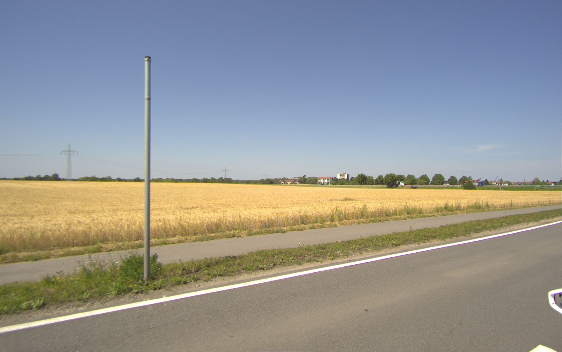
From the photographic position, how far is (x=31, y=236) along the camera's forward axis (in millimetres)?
8791

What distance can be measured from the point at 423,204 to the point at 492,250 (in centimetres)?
1531

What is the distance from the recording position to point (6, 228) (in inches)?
340

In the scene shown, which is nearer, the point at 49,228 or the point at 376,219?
the point at 49,228

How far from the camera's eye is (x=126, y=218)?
10.9m

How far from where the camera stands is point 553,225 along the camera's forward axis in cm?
930

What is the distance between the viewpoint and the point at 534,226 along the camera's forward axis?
912 cm

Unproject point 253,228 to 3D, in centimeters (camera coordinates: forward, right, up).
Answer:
(1228, -126, -203)

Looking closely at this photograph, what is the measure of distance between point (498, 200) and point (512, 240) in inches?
1021

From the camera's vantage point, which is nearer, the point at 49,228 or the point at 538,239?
the point at 538,239

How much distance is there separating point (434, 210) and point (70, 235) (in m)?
20.9

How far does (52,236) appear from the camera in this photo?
9.10 metres

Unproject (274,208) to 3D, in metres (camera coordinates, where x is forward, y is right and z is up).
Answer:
(14.38, -0.41, -1.44)

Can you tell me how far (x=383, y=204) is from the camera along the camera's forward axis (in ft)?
59.9

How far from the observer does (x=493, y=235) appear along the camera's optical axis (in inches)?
300

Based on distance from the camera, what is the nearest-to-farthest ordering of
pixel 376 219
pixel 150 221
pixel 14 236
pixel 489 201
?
pixel 14 236 < pixel 150 221 < pixel 376 219 < pixel 489 201

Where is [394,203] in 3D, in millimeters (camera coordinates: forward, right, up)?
(19037, 7361, -1630)

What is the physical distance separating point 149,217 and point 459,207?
863 inches

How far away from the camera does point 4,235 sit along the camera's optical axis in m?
8.44

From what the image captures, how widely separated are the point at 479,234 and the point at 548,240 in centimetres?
150

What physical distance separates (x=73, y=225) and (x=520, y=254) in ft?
40.3

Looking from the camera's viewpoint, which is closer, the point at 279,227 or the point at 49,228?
the point at 49,228

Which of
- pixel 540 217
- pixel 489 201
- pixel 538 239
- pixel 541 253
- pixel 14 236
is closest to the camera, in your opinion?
pixel 541 253
